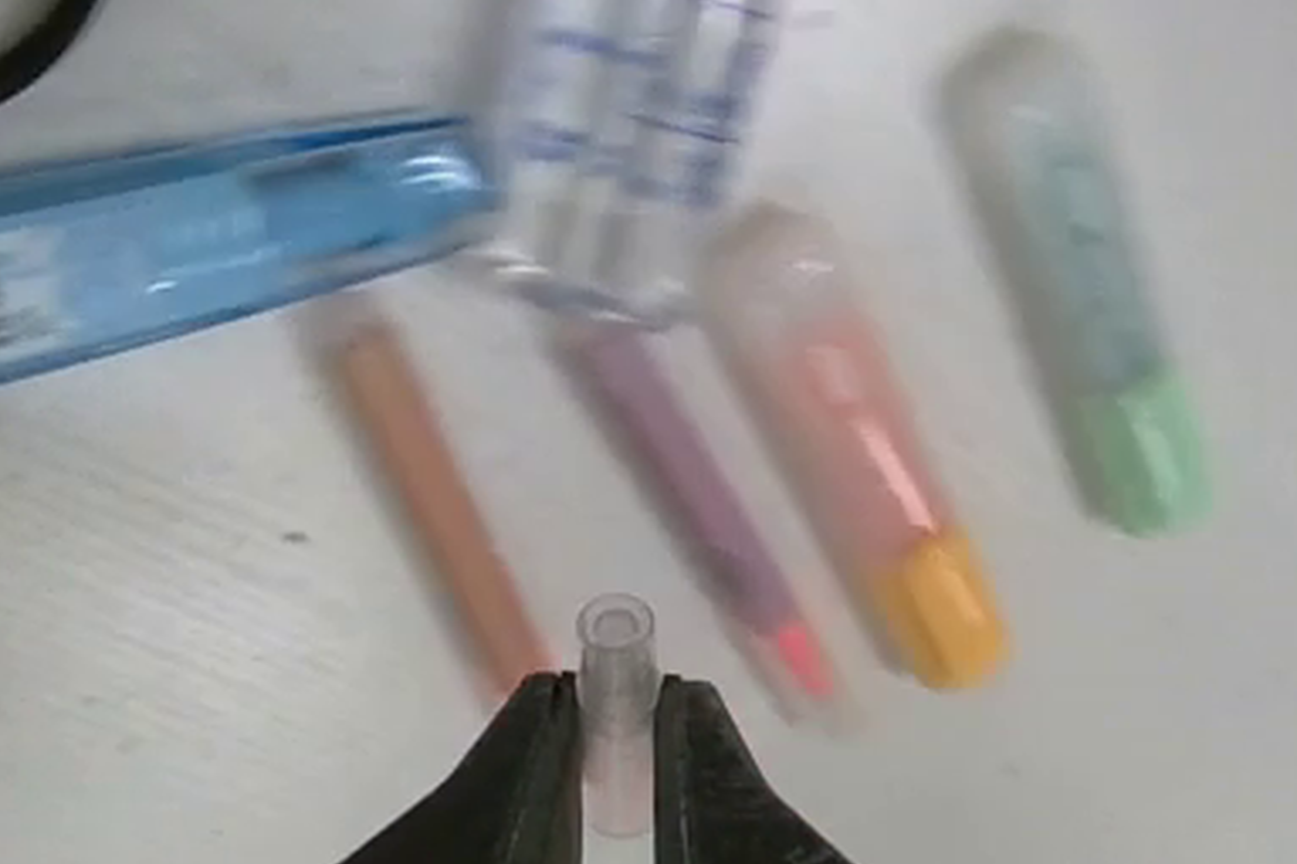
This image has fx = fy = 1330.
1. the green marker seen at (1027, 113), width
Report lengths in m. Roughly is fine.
0.02 metres.
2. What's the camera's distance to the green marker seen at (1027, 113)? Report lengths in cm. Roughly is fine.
24 centimetres.
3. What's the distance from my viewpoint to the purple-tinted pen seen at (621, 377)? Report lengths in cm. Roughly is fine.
22 centimetres.
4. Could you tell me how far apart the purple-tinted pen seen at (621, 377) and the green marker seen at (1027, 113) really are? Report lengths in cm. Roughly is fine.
9 centimetres.
